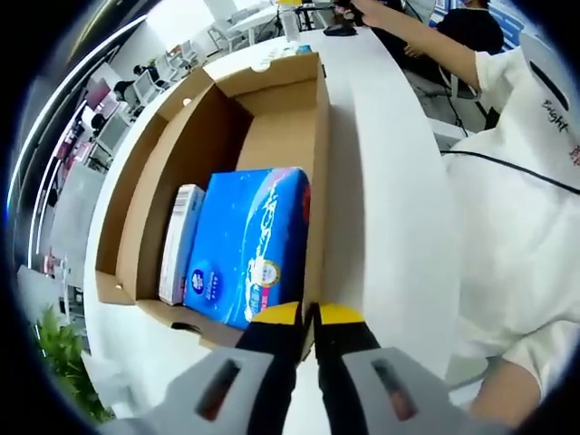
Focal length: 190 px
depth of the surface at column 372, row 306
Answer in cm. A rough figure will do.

16 cm.

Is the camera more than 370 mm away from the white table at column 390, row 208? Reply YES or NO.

NO.

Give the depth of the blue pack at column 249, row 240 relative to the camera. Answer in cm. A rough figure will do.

14 cm.

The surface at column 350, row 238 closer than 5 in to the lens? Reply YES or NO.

NO.

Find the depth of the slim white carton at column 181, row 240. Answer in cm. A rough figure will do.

15 cm.

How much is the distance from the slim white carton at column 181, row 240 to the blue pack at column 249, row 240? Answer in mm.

74 mm.

